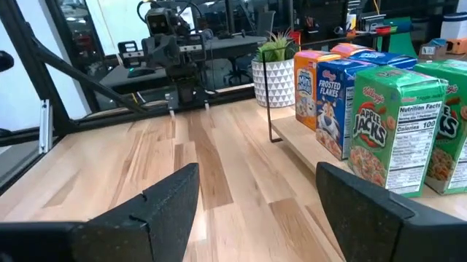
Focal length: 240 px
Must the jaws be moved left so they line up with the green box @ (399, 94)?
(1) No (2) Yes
1
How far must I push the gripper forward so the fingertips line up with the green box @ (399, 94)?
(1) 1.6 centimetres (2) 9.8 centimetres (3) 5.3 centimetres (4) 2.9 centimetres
2
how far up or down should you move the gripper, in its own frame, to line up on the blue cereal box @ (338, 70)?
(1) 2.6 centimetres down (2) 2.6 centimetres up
2
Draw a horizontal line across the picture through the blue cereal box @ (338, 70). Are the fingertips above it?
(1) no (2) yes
1
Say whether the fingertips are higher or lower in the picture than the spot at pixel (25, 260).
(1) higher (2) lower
1
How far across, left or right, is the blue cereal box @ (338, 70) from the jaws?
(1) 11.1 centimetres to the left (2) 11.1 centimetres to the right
2
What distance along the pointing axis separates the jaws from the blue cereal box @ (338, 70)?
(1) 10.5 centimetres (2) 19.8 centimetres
2
